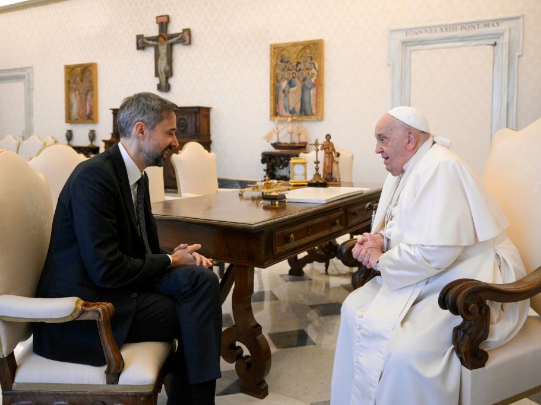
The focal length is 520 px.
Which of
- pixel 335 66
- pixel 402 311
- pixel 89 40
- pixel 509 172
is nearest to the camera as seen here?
pixel 402 311

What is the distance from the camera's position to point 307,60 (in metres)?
9.25

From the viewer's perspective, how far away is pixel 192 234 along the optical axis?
2871 millimetres

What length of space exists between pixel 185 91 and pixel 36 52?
4858 mm

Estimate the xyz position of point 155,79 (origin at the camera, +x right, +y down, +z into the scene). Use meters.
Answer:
(-2.44, -2.61, 11.10)

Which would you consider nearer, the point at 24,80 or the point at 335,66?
the point at 335,66

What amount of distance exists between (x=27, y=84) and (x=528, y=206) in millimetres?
13355

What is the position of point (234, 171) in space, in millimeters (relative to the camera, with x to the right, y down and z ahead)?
(-716, -623, 10324)

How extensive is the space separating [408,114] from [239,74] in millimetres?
8098

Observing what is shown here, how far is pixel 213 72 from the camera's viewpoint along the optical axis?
1031 cm

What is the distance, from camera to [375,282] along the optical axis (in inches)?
98.3

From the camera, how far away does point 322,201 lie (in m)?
3.33

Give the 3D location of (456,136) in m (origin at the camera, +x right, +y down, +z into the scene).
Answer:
(2.95, -1.04, 8.24)

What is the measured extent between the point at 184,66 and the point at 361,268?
894cm

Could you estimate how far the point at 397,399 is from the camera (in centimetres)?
192

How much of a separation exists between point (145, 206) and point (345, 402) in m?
1.22

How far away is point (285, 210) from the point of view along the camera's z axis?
3.06 meters

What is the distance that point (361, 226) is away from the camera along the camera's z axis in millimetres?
4067

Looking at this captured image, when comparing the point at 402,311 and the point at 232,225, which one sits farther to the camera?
the point at 232,225

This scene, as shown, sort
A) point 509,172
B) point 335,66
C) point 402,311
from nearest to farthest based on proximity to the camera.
point 402,311 < point 509,172 < point 335,66

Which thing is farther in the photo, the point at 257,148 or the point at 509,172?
the point at 257,148

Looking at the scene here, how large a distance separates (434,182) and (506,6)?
6.81 meters

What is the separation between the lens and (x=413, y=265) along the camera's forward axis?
2114 mm
